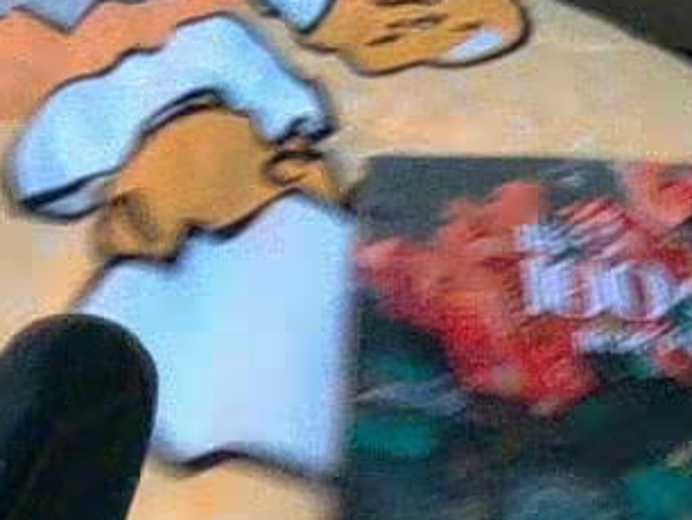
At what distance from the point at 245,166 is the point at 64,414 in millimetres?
256

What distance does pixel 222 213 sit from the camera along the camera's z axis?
0.307 meters

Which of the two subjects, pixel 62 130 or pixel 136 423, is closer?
pixel 136 423

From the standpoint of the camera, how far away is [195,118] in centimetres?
35.3

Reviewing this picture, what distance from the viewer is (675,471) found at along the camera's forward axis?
228 mm

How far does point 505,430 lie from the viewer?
0.236 meters

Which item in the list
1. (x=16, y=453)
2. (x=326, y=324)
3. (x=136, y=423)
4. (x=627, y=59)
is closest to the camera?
(x=16, y=453)

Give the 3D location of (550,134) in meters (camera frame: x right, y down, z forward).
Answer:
(0.079, -0.048, 0.353)

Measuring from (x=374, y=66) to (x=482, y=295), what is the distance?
156 millimetres

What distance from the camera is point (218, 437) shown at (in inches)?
9.23

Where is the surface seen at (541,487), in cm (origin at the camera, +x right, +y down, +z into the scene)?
(4.8, 5.6, 22.4)

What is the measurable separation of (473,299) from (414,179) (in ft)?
0.205

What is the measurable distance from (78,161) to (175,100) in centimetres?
5.0

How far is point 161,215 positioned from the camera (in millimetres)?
307

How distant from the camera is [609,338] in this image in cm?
26.2

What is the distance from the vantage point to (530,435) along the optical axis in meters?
0.236
